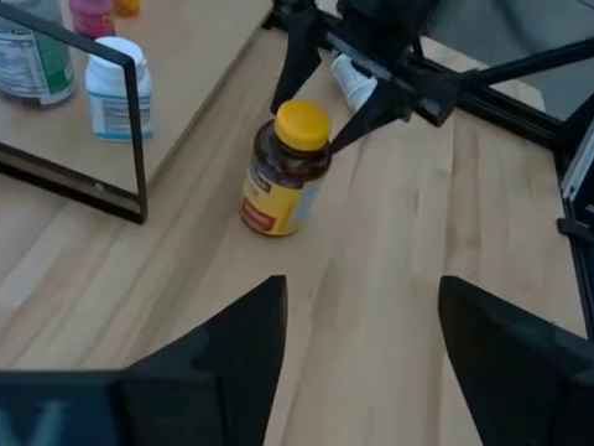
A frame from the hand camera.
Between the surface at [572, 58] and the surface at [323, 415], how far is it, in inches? They're about 23 in apart.
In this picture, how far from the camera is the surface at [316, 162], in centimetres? The camera is 35 cm from the surface at [316, 162].
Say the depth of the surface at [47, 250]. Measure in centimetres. Around 36 cm.
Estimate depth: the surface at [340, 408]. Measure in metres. Approximately 0.35 m.
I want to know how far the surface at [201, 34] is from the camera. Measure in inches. Depth: 20 in.
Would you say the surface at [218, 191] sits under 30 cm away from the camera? no
